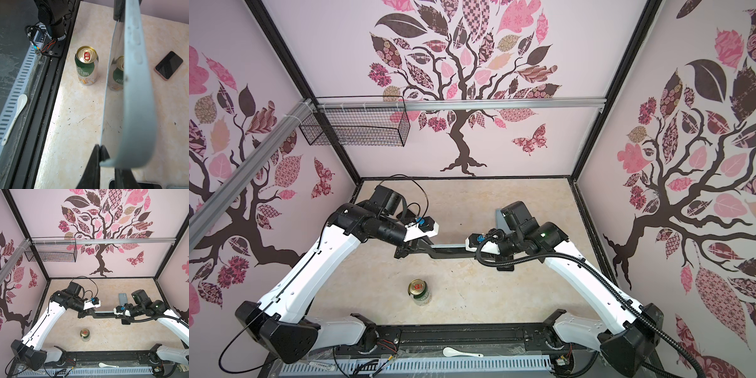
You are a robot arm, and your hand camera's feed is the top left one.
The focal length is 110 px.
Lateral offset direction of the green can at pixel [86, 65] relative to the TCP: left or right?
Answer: Looks like left.
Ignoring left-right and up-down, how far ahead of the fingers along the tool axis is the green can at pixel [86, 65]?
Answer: About 21 cm, forward only.
